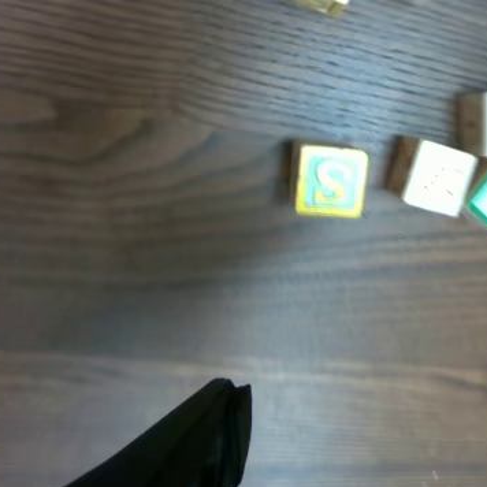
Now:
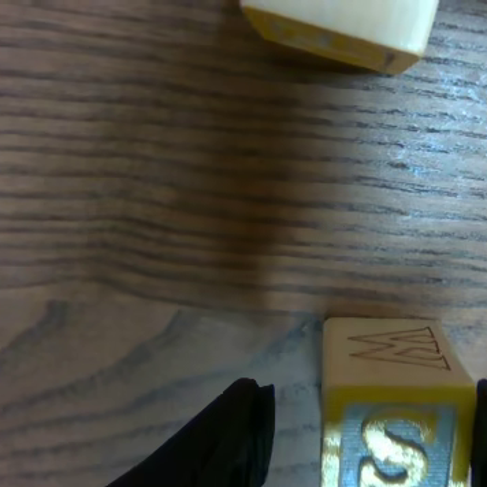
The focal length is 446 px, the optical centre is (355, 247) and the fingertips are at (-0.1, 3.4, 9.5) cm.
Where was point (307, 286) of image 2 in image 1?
[283, 122]
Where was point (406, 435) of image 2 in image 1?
[336, 176]
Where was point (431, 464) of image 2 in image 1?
[347, 190]
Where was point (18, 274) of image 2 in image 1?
[128, 101]
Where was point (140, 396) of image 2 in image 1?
[186, 179]
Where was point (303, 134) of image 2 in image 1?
[286, 41]
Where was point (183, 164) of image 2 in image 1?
[225, 49]
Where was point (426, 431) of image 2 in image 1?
[345, 174]
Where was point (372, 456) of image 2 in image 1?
[320, 186]
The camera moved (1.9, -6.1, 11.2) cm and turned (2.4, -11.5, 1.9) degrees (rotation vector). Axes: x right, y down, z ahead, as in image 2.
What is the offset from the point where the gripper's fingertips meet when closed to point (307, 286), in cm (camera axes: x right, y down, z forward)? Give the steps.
Same point in image 1: (283, 122)
Lens distortion: small
Without the rotation = (283, 122) rotated by (-2.4, 11.5, -1.9) degrees = (370, 144)
Shift in y = 144 − 286 = -142 px
Pixels from centre = 144 − 247 = -103 px
Depth = (focal length × move down − pixels from centre × move ahead) ÷ shift = (446 × (-6.1) − (-103) × 11.2) ÷ (-142) = (-2720.6 − (-1153.6)) ÷ (-142) = -1567 ÷ (-142) = 11.0 cm
Right of the camera = (x − centre x) × depth ÷ focal length = (307 − 355) × 11.0 ÷ 446 = -1.2 cm
Down from the camera = (y − centre y) × depth ÷ focal length = (286 − 247) × 11.0 ÷ 446 = 1.0 cm
Offset = (right, down, depth) − fingertips = (-1.2, 1.0, 11.0) − (-0.1, 3.4, 9.5) = (-1.1, -2.4, 1.5) cm
Would closing now pinch that exact spot? no
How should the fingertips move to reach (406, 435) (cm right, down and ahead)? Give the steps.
Same point in image 1: (336, 176)
Lens distortion: small
Without the rotation = (336, 176) rotated by (-2.4, 11.5, -1.9) degrees = (424, 194)
Shift in y = 194 − 435 = -241 px
Pixels from centre = 194 − 247 = -53 px
Depth = (focal length × move down − pixels from centre × move ahead) ÷ shift = (446 × (-6.1) − (-53) × 11.2) ÷ (-241) = (-2720.6 − (-593.6)) ÷ (-241) = -2127 ÷ (-241) = 8.8 cm
Right of the camera = (x − centre x) × depth ÷ focal length = (406 − 355) × 8.8 ÷ 446 = 1.0 cm
Down from the camera = (y − centre y) × depth ÷ focal length = (435 − 247) × 8.8 ÷ 446 = 3.7 cm
Offset = (right, down, depth) − fingertips = (1.0, 3.7, 8.8) − (-0.1, 3.4, 9.5) = (1.1, 0.3, -0.7) cm
Would closing now pinch that exact spot? yes
